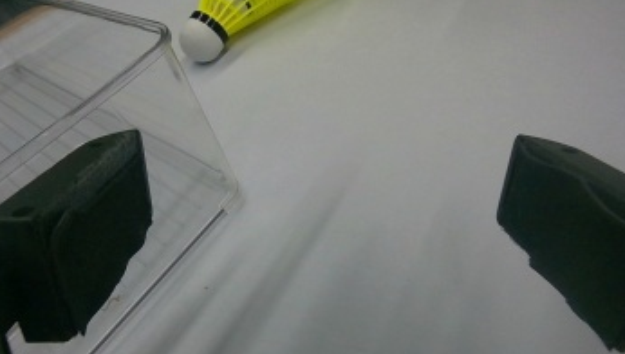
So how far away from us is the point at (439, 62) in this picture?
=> 205 millimeters
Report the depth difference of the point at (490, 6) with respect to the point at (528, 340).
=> 109 millimeters
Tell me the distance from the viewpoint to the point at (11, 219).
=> 59 millimeters
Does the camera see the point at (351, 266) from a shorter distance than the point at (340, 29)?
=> yes
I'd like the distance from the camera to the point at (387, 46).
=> 222 millimeters
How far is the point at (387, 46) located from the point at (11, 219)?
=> 203 millimeters
